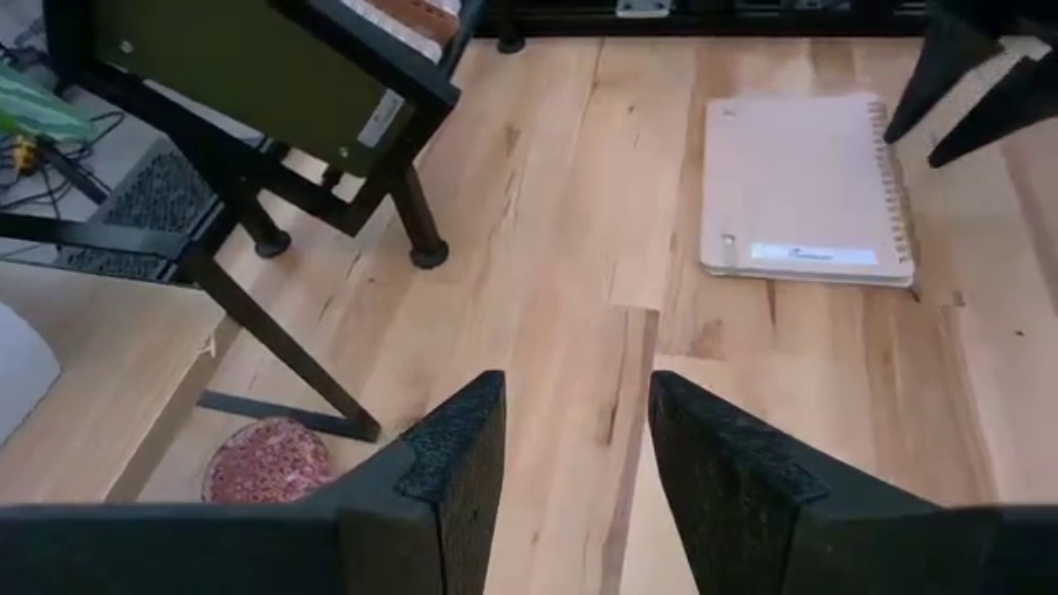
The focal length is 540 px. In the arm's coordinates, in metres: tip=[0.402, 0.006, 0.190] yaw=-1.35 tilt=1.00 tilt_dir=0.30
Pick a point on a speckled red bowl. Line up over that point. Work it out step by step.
Speckled red bowl: pixel (270, 465)
Going straight down, the gripper lands at: (605, 576)
Error right in the image ≈ -0.170 m
Error up in the image ≈ 0.048 m
Image right, in the arm's axes = (cos(yaw), sin(yaw)) = (cos(-1.35), sin(-1.35)) = (0.219, -0.976)
Image up, in the arm's axes = (-sin(yaw), cos(yaw)) = (0.976, 0.219)
Move = error right × image right + error up × image up = -0.170 × (0.219, -0.976) + 0.048 × (0.976, 0.219) = (0.010, 0.176) m
Target = tip + move = (0.402, 0.006) + (0.010, 0.176) = (0.412, 0.182) m
Length of the move = √(0.010² + 0.176²) = 0.176 m
Lined up before moving (within 0.02 m)? 0.176 ≥ 0.02, so no
